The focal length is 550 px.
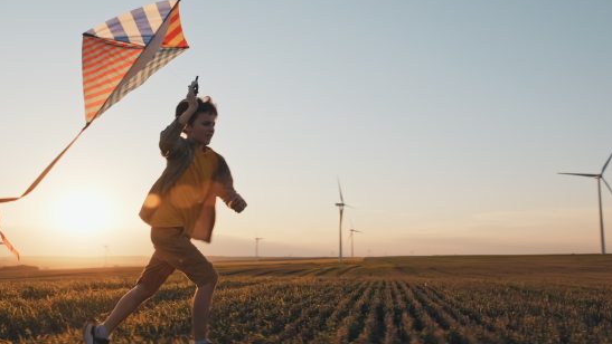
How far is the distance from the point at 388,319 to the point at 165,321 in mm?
3072

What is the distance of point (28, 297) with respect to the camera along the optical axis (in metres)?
11.2

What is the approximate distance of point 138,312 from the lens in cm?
812

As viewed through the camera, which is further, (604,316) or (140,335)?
(604,316)

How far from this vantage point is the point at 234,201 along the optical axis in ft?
15.6

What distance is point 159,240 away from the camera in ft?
14.8

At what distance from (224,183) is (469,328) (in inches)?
145

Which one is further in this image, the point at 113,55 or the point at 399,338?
the point at 399,338

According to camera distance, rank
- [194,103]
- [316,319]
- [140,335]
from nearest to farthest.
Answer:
[194,103], [140,335], [316,319]

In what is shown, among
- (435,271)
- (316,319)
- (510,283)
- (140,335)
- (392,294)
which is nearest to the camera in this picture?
(140,335)

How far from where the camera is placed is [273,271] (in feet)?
147

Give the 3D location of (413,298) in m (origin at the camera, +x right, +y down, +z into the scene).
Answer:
(2.34, 2.77, 11.88)

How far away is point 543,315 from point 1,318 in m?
7.54

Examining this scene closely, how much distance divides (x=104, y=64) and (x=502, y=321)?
586 centimetres

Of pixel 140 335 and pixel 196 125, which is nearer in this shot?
pixel 196 125

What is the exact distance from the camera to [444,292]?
13896 mm

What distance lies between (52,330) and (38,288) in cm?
698

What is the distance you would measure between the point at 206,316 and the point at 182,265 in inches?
18.6

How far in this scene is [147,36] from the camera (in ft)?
16.2

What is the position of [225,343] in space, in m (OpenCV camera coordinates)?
(-0.81, 1.73, 5.51)

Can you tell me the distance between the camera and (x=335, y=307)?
932 cm

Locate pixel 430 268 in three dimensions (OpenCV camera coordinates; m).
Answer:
(13.58, 10.60, 59.78)

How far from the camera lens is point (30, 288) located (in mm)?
12672
